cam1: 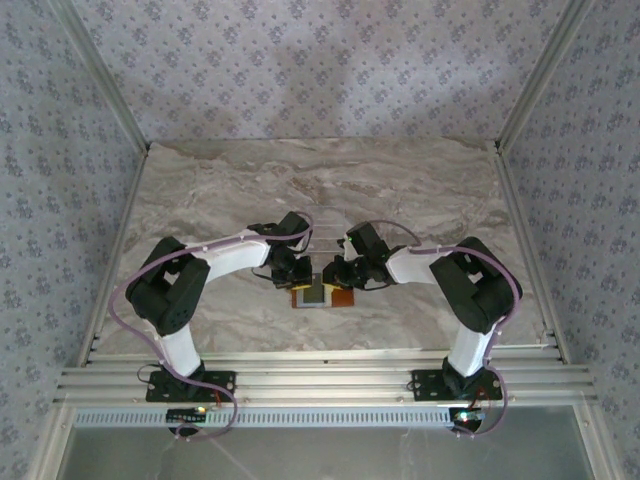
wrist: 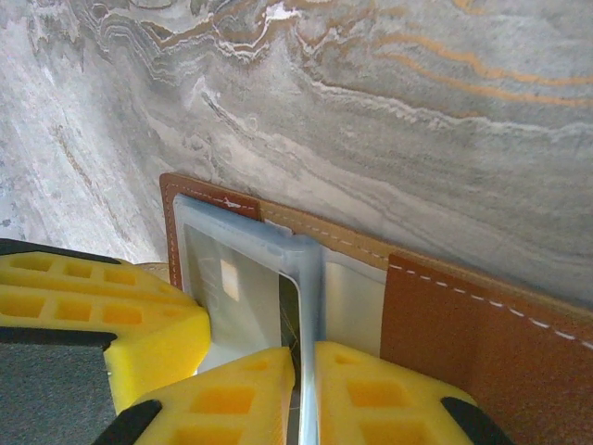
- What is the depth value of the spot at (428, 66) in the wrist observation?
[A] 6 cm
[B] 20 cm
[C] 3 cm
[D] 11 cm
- [A]
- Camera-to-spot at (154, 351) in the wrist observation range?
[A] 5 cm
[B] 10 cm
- [B]
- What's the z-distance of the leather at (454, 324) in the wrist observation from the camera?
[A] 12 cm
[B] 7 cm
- [B]
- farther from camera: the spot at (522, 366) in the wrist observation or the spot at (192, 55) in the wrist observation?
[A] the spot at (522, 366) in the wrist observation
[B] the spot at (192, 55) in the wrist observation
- [B]
